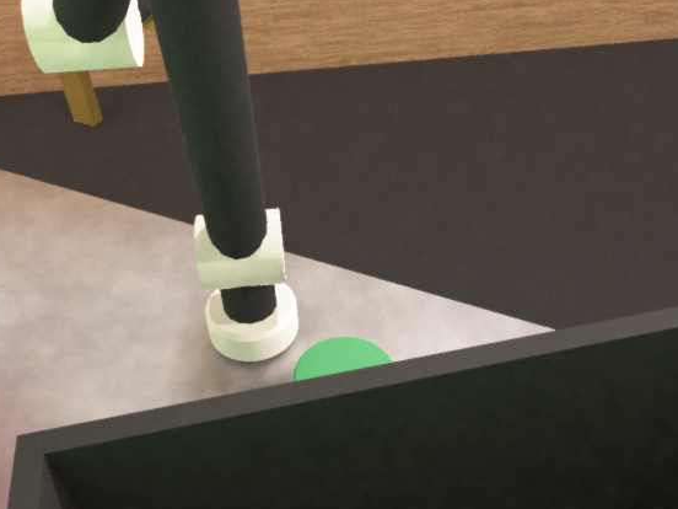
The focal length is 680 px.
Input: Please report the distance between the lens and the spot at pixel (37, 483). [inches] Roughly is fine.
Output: about 11 inches
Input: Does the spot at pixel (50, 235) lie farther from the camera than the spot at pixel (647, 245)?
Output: no
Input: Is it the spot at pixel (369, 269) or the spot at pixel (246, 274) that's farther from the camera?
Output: the spot at pixel (369, 269)
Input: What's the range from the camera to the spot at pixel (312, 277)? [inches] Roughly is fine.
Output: about 27 inches
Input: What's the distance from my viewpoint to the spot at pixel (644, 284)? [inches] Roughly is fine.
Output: about 77 inches
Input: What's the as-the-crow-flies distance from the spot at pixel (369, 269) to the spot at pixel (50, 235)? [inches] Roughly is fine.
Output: about 53 inches
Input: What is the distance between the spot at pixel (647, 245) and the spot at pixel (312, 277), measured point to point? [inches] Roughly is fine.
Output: about 67 inches
